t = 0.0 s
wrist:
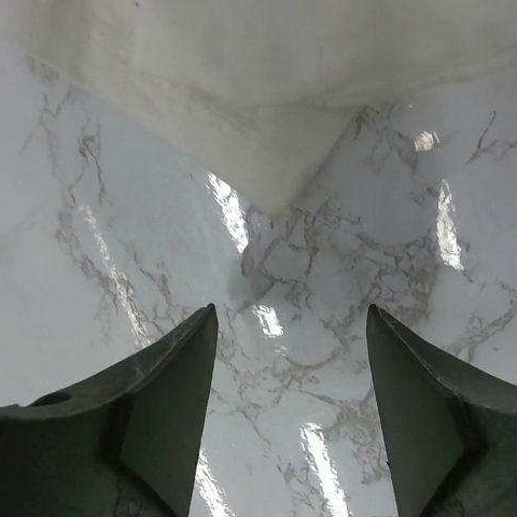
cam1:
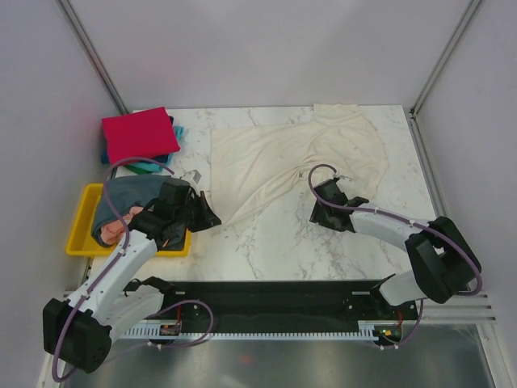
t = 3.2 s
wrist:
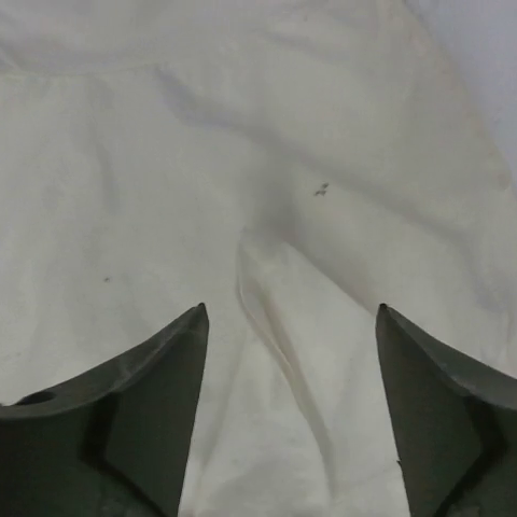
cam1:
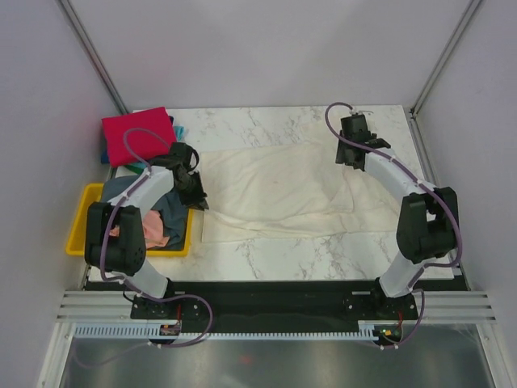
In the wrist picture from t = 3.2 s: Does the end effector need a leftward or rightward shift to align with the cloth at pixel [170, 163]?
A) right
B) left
B) left
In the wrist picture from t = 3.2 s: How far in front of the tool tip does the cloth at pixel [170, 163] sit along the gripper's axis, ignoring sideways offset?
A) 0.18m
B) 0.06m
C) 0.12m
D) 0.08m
C) 0.12m
